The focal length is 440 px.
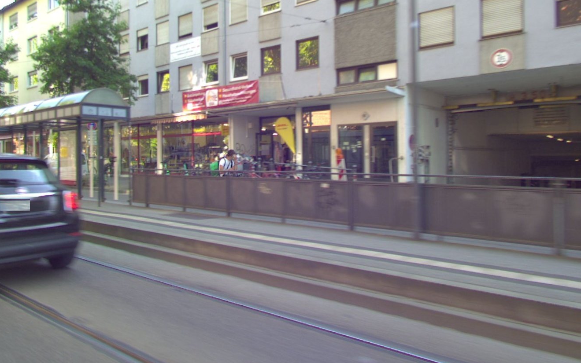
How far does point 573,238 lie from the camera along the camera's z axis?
19.0ft

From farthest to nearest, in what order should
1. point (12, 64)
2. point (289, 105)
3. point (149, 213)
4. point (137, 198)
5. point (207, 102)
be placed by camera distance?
point (12, 64) → point (207, 102) → point (289, 105) → point (137, 198) → point (149, 213)

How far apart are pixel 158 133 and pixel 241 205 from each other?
17454mm

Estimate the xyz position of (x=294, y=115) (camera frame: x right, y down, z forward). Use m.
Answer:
(0.17, -3.15, 21.50)

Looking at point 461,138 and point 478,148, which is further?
point 478,148

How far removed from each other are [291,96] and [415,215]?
1305 cm

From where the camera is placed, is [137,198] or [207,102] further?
[207,102]

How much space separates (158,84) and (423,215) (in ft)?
70.4

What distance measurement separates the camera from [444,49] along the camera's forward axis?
1538 centimetres

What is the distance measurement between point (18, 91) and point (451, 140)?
35.5 m

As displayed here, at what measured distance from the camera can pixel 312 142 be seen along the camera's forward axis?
1885 centimetres

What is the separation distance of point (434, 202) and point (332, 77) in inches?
475

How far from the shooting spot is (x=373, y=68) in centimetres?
1715

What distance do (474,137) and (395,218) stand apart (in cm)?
1855

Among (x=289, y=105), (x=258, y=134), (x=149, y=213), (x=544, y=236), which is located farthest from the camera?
(x=258, y=134)

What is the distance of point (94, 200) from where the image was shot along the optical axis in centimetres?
495

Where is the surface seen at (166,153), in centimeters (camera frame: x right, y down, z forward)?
(-732, -160, 2532)

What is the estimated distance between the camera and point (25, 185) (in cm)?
440

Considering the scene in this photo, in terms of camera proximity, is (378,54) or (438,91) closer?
(378,54)

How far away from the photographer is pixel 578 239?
5791 millimetres

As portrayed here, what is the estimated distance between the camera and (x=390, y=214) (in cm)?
715

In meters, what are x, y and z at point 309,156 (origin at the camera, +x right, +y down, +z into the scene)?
(0.76, -1.05, 18.81)

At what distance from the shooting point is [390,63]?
1657 centimetres
